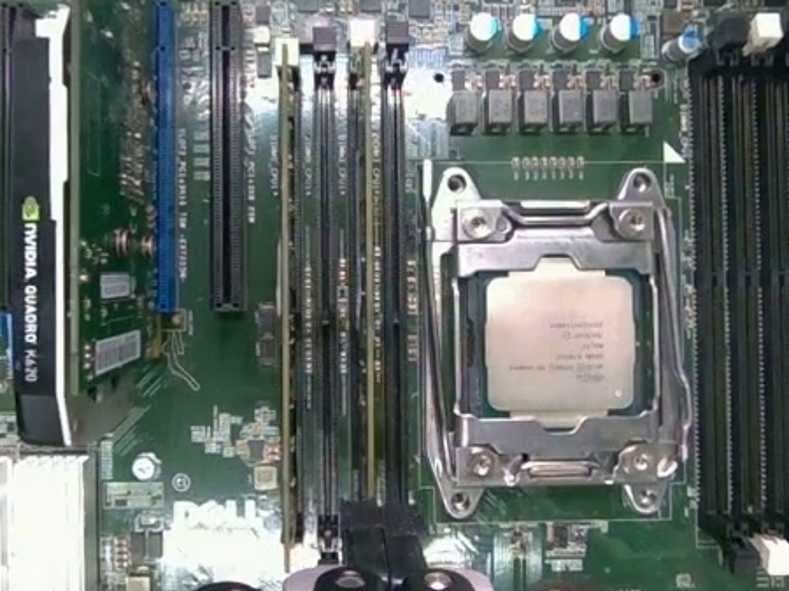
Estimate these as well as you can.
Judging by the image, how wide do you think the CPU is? approx. 44 millimeters
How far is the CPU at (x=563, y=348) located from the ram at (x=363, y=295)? approx. 60 millimeters
